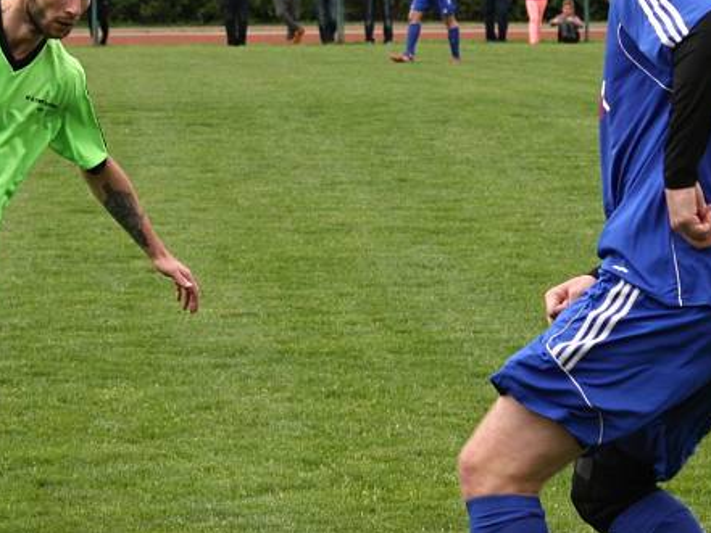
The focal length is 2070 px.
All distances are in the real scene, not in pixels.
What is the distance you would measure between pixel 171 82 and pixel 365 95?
2827 millimetres

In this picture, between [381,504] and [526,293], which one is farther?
[526,293]

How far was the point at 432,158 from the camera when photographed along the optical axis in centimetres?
1485

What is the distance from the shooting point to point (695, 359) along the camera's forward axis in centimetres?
393

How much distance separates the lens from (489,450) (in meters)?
4.01

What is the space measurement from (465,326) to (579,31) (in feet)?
73.9

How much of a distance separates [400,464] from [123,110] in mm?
11868

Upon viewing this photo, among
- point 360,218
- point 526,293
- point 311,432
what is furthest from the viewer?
point 360,218

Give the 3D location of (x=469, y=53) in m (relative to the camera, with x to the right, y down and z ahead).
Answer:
(1.50, -2.80, 27.31)

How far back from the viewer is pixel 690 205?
3809mm

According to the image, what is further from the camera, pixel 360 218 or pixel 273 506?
pixel 360 218

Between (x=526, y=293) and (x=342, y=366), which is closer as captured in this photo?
(x=342, y=366)

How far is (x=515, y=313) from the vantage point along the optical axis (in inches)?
368

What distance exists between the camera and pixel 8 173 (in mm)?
5634

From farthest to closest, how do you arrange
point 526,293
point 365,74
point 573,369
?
1. point 365,74
2. point 526,293
3. point 573,369

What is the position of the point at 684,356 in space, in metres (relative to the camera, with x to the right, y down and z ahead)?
(0.62, 0.17, 3.93)

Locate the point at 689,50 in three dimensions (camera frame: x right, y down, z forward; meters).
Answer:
(0.61, -0.40, 3.82)

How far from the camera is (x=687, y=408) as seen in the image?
408cm

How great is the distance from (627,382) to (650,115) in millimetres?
516

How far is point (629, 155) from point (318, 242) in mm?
7449

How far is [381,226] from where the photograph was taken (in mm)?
11956

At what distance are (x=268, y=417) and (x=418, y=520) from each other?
4.79 ft

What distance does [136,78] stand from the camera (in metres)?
22.3
